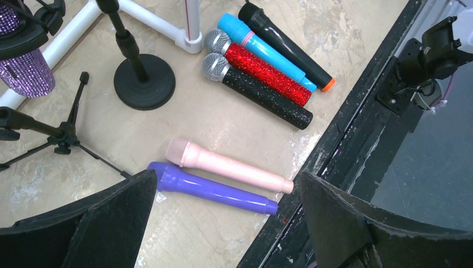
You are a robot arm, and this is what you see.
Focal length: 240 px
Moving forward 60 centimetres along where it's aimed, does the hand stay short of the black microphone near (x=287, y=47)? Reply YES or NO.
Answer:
NO.
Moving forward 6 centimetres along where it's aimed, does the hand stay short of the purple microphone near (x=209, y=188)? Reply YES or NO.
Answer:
YES.
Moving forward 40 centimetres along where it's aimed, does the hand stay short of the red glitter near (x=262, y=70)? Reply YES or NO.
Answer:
NO.
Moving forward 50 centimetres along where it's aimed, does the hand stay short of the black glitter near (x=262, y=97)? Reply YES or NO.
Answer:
NO.
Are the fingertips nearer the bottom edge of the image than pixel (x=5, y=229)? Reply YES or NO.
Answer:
NO.
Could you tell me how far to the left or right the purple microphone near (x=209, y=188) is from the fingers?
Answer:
Left: 4.4 centimetres.
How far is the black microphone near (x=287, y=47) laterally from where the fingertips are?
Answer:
Right: 10.4 centimetres.
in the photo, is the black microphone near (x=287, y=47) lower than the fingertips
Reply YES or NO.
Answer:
NO.
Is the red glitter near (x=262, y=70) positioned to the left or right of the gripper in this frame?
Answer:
Right.
